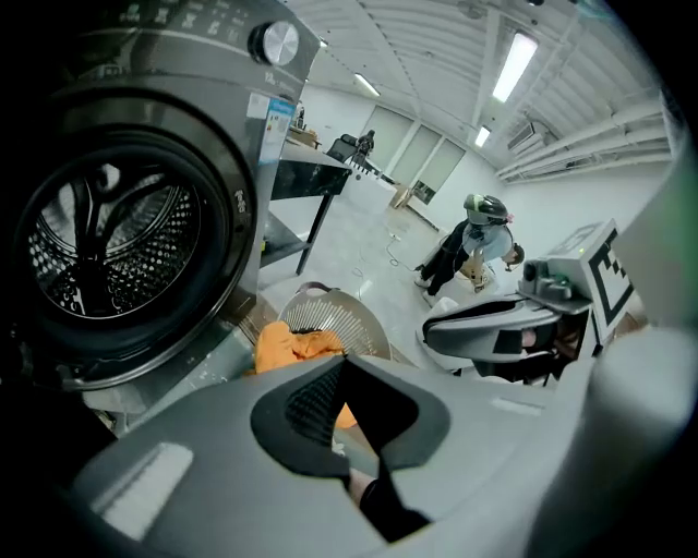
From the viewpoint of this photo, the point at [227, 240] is 29.4 centimeters away.
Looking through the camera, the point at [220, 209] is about 23.4 centimeters away.
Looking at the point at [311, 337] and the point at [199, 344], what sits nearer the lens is the point at [199, 344].
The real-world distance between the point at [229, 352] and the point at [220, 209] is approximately 52.5 centimeters.
